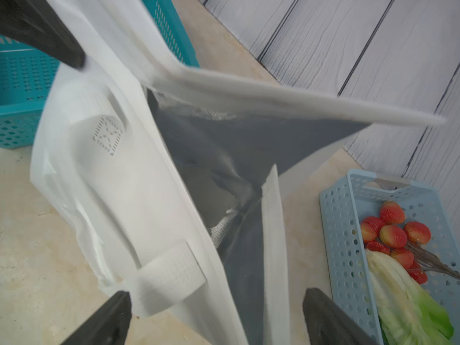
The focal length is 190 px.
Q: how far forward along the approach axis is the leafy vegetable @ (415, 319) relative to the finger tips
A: approx. 0.103 meters
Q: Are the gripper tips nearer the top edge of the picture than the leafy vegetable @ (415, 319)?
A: yes
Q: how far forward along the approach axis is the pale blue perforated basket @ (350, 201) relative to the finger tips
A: approx. 0.207 meters
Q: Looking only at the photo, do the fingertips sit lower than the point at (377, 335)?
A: no
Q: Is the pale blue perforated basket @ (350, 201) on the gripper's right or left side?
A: right
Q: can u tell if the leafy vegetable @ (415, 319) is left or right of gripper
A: right
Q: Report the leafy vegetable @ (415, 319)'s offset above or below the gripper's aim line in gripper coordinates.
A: down: 0.195 meters
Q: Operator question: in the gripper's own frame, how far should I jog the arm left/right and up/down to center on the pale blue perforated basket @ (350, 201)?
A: right: 0.219 meters, down: 0.078 meters
